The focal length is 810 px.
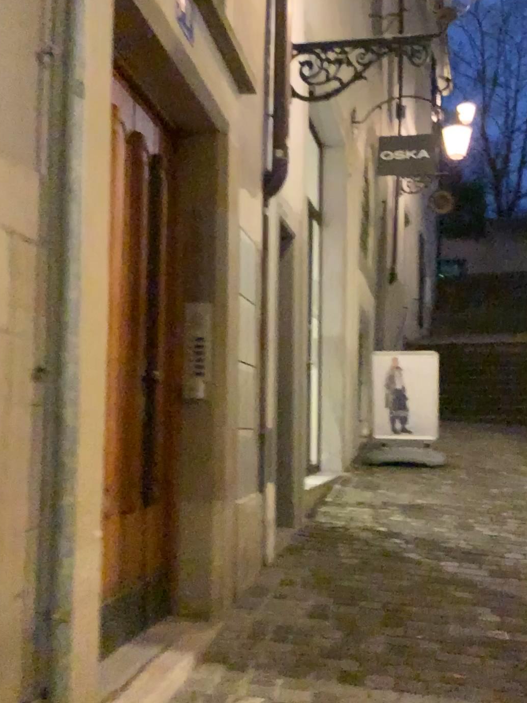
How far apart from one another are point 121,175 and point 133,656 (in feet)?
5.48

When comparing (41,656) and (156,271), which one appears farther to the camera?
(156,271)

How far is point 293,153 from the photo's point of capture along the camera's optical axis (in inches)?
191

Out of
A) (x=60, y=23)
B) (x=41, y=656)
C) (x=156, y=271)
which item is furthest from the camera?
(x=156, y=271)

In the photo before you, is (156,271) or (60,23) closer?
(60,23)

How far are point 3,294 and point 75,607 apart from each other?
2.51 ft

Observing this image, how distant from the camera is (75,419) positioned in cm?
195

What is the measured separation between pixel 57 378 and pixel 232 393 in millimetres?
1882

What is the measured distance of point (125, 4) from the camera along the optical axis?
2.63 metres

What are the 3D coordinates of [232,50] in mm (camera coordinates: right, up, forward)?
(-141, 1372, 3740)

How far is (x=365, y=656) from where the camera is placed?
3.06 meters

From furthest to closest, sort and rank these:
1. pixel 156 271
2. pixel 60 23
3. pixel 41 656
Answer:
pixel 156 271
pixel 60 23
pixel 41 656

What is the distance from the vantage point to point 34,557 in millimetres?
1813

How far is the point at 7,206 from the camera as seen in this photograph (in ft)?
5.60

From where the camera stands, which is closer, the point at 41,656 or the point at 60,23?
the point at 41,656

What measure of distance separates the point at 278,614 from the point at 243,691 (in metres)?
0.79

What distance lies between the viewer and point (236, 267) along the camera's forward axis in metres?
3.78

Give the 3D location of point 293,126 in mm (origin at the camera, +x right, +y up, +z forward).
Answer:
(176, 1315, 4778)

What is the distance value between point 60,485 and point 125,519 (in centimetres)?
115

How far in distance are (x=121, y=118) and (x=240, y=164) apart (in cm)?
102

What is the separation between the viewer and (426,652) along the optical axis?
3.10 m

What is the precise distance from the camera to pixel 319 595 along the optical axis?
3789 mm

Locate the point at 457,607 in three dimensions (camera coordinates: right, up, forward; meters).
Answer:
(0.88, -1.16, 3.65)
